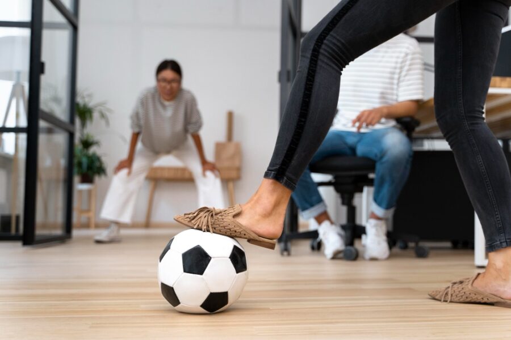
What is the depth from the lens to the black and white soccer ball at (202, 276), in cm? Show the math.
Edges: (157, 271), (248, 271)
Real size across the view ≈ 17.7 cm
Size in the image = 248 - 157 = 91 px
Focal length ≈ 550 px
Distance = focal length * real size / size in the image = 550 * 17.7 / 91 = 107.0 cm
